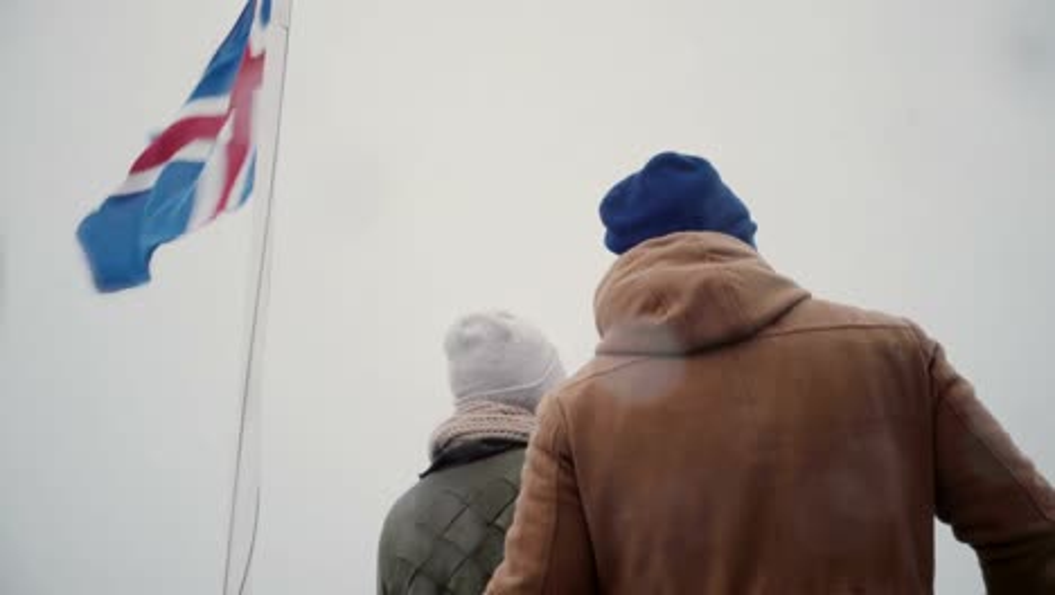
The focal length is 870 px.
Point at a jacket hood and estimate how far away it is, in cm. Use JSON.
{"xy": [688, 296], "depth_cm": 99.4}
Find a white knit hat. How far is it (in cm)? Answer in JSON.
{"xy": [501, 361], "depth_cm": 160.4}
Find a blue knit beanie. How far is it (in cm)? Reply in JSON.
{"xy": [672, 203], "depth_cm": 115.5}
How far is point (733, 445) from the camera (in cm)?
97.8
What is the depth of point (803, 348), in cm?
100.6
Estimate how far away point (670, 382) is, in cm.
101.6
